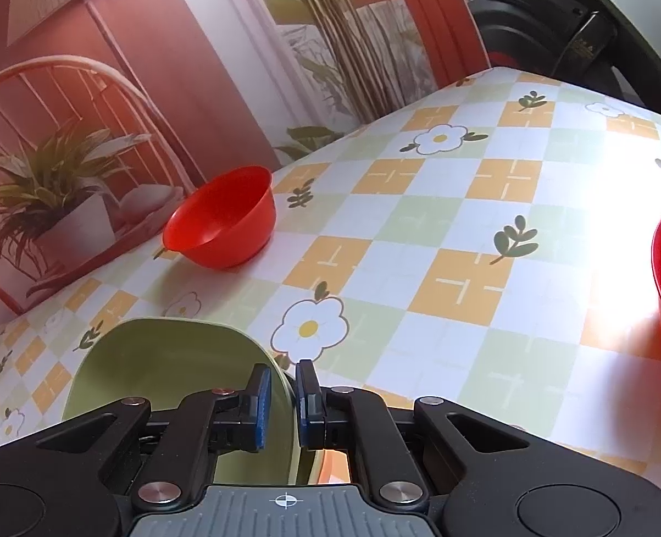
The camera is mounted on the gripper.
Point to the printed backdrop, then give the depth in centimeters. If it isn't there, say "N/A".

(53, 57), 39 cm

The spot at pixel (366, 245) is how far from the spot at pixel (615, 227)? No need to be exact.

around 19 cm

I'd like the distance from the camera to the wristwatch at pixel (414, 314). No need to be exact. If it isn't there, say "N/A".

N/A

